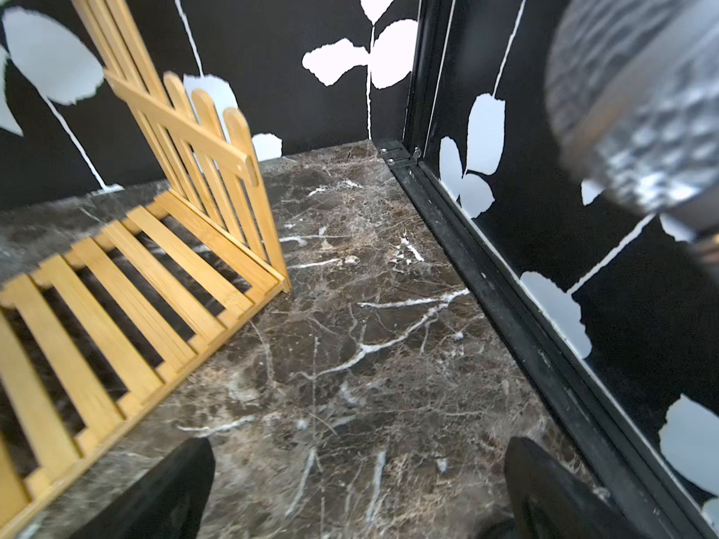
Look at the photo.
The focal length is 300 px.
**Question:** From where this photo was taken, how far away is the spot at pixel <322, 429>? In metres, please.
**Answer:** The depth is 0.240 metres.

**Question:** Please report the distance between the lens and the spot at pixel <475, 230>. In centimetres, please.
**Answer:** Its depth is about 44.2 centimetres.

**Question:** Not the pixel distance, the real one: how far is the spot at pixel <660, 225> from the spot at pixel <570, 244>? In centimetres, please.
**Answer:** Roughly 7.8 centimetres in a straight line.

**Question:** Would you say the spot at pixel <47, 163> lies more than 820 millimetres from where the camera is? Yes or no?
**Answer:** no

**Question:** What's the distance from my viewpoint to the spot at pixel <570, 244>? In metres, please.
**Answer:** Close to 0.313 metres.

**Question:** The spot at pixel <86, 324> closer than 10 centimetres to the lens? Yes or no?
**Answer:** no

